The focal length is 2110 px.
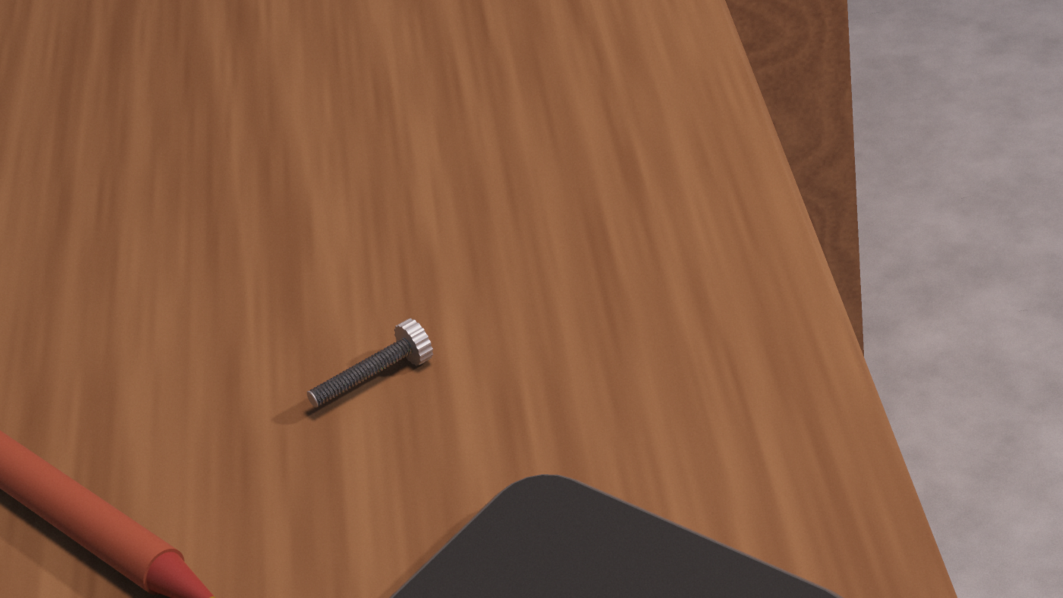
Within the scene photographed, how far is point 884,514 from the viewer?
0.391 m

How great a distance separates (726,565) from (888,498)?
39 millimetres

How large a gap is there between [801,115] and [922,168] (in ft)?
1.951

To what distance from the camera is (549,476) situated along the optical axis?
0.398 metres

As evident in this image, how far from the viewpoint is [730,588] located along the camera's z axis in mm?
370

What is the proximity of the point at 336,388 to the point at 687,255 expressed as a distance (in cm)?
8.4

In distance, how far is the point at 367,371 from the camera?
1.428ft

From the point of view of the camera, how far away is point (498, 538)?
38.7cm

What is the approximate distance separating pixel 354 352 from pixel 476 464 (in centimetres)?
4.8

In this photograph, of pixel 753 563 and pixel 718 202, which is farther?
pixel 718 202

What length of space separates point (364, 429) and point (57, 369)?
7.6 centimetres

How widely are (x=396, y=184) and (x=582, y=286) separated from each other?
64 millimetres

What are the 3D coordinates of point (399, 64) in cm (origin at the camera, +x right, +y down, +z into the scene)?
(-3.4, -6.0, 54.1)

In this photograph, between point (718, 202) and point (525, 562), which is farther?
point (718, 202)

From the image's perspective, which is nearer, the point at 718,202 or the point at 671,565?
the point at 671,565

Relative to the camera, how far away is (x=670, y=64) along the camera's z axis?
0.524 metres

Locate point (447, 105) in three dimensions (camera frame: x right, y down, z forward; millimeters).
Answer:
(-21, -48, 523)

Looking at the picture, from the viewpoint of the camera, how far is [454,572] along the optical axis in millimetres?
382

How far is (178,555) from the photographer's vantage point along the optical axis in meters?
0.397

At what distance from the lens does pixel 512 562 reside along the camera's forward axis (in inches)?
15.03

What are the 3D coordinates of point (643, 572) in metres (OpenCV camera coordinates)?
(0.020, 0.049, 0.375)
